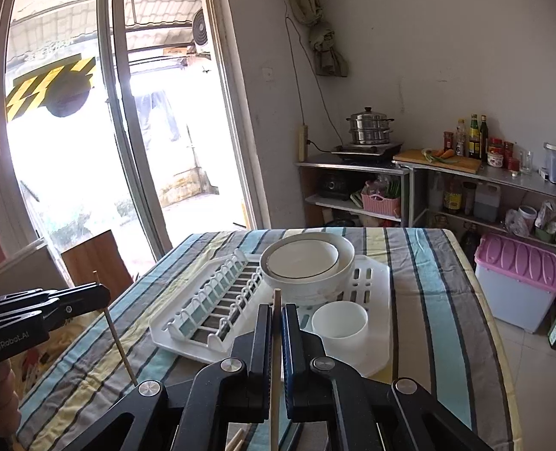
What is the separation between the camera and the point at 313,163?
157.1cm

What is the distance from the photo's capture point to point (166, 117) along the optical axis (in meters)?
2.751

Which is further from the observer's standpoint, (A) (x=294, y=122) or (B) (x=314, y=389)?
(A) (x=294, y=122)

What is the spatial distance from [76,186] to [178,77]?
99.49 inches

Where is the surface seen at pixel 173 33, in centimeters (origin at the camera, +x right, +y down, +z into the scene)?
(-124.4, -237.7, 238.5)

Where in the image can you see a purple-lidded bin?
(517, 280)

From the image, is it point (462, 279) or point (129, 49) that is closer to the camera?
point (462, 279)

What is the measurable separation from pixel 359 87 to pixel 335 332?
5.830ft

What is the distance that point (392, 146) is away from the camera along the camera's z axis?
1359 millimetres

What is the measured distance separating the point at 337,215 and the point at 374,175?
0.459 meters

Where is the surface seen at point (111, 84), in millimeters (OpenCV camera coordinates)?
(-799, -710, 963)

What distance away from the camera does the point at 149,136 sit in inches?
103.94

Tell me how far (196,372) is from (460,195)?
1553 millimetres

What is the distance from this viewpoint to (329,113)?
1.766m

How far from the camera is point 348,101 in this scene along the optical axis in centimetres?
170.3

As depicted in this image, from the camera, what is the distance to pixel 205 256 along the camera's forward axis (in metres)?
0.645

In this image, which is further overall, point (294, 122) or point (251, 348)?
point (294, 122)

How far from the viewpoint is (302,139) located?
1599 mm
